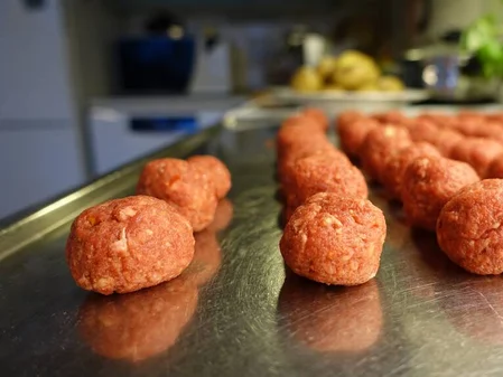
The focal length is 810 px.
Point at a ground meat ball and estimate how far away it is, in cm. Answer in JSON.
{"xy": [128, 245], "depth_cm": 26.0}
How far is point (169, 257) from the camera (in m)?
0.265
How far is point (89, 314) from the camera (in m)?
0.255
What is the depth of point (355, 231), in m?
0.266
